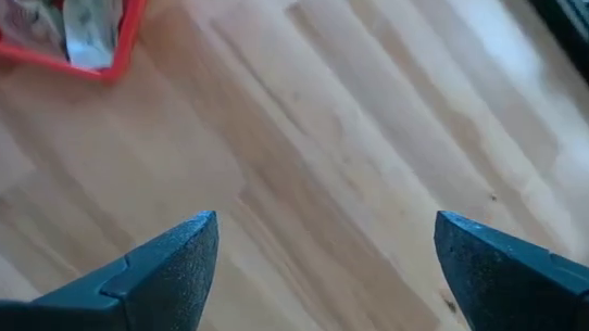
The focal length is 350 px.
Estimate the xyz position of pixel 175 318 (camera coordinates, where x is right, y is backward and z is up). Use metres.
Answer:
(-0.026, -0.077, -0.034)

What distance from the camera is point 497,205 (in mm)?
276

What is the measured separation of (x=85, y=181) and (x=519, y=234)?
0.32 meters

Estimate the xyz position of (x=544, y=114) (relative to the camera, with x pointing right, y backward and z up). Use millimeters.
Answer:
(212, -294, 43)

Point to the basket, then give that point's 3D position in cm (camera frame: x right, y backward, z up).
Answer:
[48, 27], at (-13.5, -19.2, 7.6)

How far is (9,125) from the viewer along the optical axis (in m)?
0.20

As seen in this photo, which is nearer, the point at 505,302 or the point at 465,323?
the point at 505,302

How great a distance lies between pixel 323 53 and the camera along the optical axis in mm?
247

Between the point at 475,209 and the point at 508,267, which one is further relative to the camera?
the point at 475,209

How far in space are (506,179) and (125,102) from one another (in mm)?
285

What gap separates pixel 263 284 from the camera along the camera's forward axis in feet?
0.74

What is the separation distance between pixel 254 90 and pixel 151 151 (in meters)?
0.08

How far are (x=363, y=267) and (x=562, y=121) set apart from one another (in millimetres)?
220

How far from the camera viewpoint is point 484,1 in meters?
0.28

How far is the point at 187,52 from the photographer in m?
0.23

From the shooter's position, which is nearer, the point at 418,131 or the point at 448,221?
the point at 448,221

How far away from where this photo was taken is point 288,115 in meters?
0.24

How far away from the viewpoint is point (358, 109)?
25.1cm
